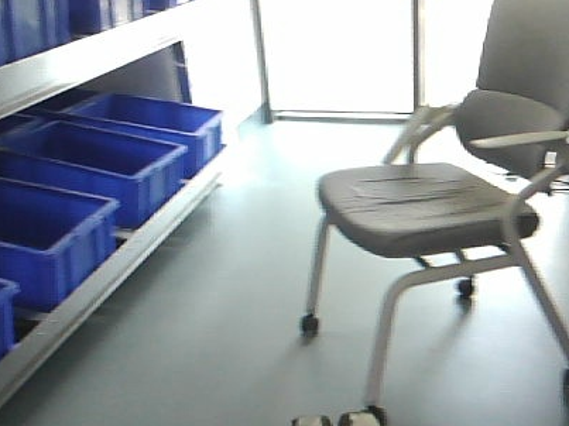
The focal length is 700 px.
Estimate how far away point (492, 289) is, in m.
2.137
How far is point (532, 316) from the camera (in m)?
1.984
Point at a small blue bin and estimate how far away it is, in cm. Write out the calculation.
Location: (187, 124)
Endpoints: (102, 94), (217, 152)
Size in the image = √((217 − 102)² + (152 − 94)²) = 129 px
True size ≈ 45.9 cm
Depth = focal length × true size / size in the image = 700 × 45.9 / 129 = 249.1 cm
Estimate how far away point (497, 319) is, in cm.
198.9
